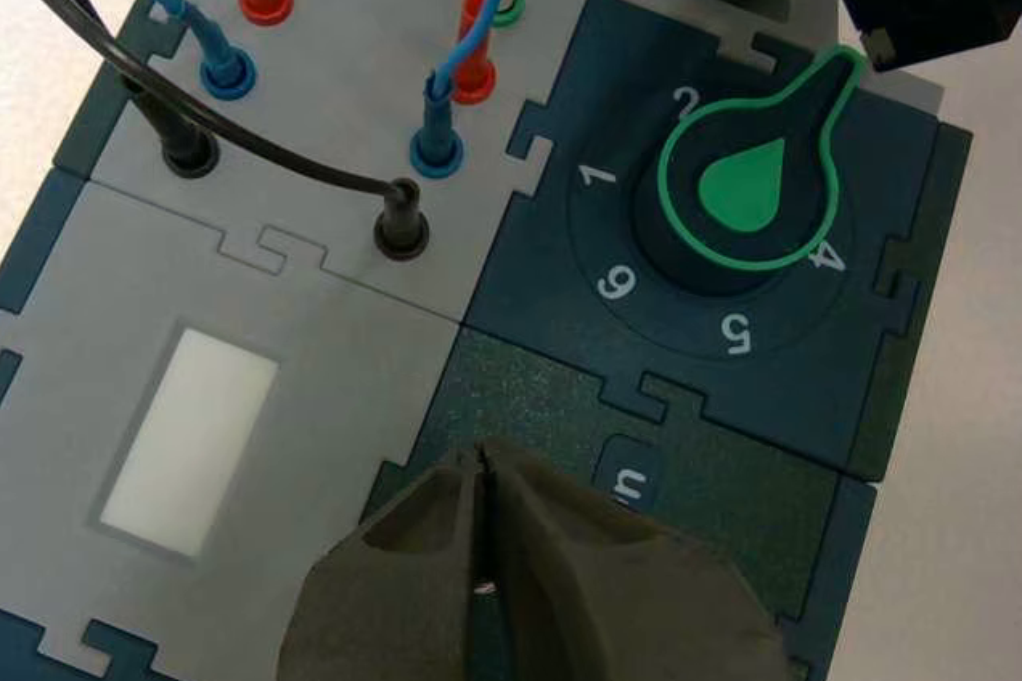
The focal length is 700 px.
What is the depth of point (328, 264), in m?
0.171
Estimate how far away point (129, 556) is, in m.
0.158
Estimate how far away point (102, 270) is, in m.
0.168
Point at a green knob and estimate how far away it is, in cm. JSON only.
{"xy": [741, 185], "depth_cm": 15.7}
